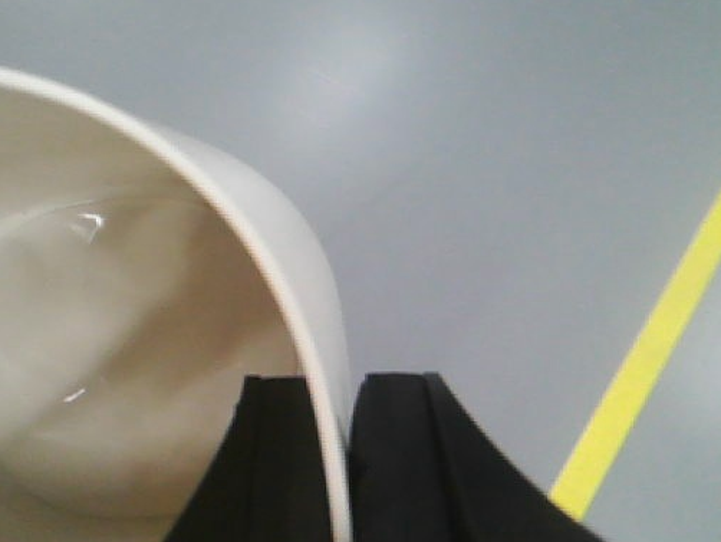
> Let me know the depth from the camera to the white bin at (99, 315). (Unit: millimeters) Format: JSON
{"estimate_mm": 188}
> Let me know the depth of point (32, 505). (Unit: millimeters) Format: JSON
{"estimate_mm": 182}
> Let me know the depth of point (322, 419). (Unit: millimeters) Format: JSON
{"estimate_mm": 93}
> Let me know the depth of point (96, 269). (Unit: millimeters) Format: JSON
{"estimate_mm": 184}
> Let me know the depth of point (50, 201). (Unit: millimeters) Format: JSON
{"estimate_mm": 170}
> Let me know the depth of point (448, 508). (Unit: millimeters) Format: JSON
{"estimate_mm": 86}
